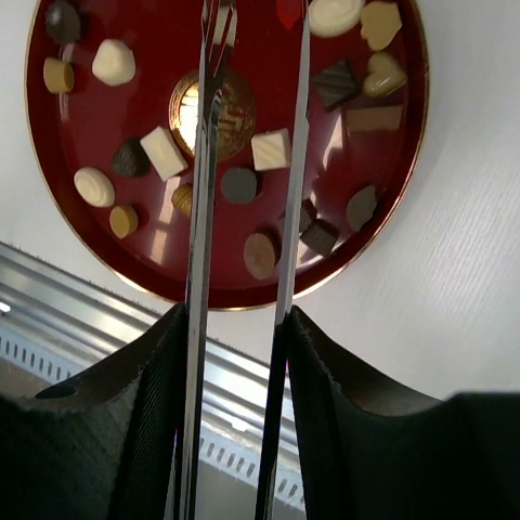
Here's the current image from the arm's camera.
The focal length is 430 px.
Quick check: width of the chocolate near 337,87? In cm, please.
2.5 centimeters

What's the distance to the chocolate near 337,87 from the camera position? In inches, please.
10.9 inches

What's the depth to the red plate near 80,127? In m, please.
0.354 meters

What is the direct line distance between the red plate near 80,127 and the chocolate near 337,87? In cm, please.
21.3 centimeters

